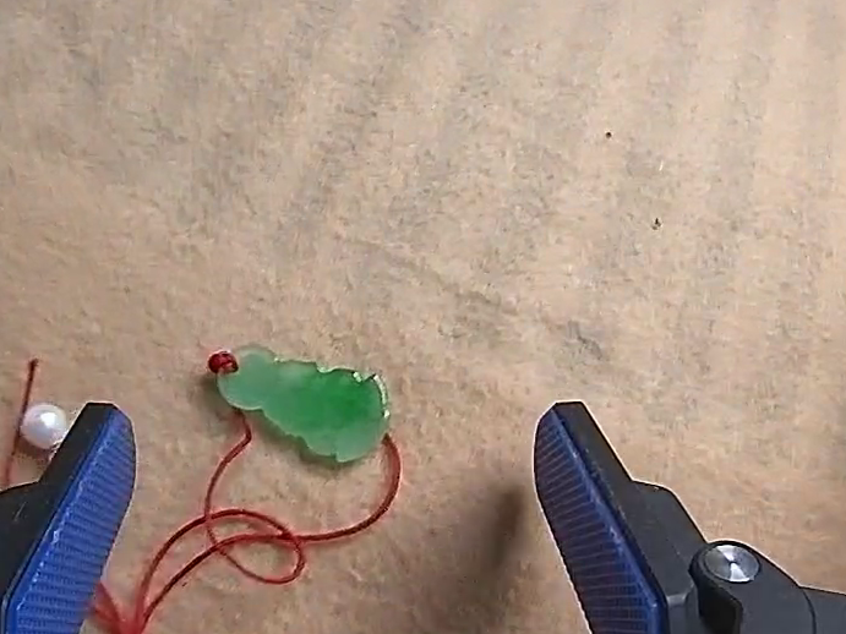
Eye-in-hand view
From one end to the other, the green pendant is roughly 3.1 centimeters.
A gripper closing on the green pendant needs an opening of about 1.4 centimeters.
Out of the tan blanket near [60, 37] and the green pendant, closest to the camera is the green pendant.
